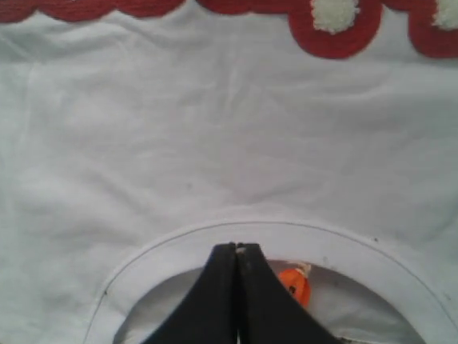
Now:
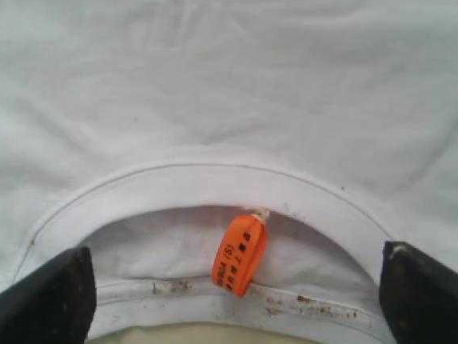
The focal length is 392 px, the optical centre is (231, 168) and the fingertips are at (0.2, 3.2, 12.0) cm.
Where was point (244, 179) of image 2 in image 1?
[287, 236]
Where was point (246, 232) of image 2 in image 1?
[291, 285]
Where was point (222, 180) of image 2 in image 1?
[267, 237]
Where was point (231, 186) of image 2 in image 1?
[275, 242]
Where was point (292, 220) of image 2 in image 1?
[332, 272]
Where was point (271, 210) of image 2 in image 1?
[312, 264]
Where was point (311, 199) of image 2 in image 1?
[347, 252]
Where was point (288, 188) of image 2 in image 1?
[326, 241]
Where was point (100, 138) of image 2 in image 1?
[159, 202]
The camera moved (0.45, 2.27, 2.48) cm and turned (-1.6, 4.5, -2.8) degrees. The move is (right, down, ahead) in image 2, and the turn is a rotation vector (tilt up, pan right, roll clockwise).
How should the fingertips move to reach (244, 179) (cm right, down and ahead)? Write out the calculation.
Match in image 1: (287, 236)
Lens distortion: small
With the camera's turn undone = (287, 236) rotated by (1.6, -4.5, 2.8) degrees = (253, 226)
Parallax in y = 226 - 179 = 47 px
Pixels from centre = 226 - 168 = 58 px
Depth = (focal length · move down - pixels from centre · move ahead) / parallax = (392 · 2.27 - 58 · 2.48) / 47 = (889.84 - 143.84) / 47 = 746 / 47 = 15.9 cm
Right of the camera = (x - centre x) · depth / focal length = (244 - 231) · 15.9 / 392 = 0.5 cm
Down from the camera = (y - centre y) · depth / focal length = (179 - 168) · 15.9 / 392 = 0.4 cm
From the fingertips = (right, down, depth) - fingertips = (0.5, 0.4, 15.9) - (0.2, 3.2, 12.0) = (0.3, -2.8, 3.9) cm
Between the fingers? no
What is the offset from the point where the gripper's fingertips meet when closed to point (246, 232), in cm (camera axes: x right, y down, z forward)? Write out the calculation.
Match in image 1: (291, 285)
Lens distortion: small
With the camera's turn undone = (291, 285) rotated by (1.6, -4.5, 2.8) degrees = (254, 274)
Parallax in y = 274 - 232 = 42 px
Pixels from centre = 274 - 168 = 106 px
Depth = (focal length · move down - pixels from centre · move ahead) / parallax = (392 · 2.27 - 106 · 2.48) / 42 = (889.84 - 262.88) / 42 = 626.96 / 42 = 14.9 cm
Right of the camera = (x - centre x) · depth / focal length = (246 - 231) · 14.9 / 392 = 0.6 cm
Down from the camera = (y - centre y) · depth / focal length = (232 - 168) · 14.9 / 392 = 2.4 cm
From the fingertips = (right, down, depth) - fingertips = (0.6, 2.4, 14.9) - (0.2, 3.2, 12.0) = (0.4, -0.8, 2.9) cm
Between the fingers? no
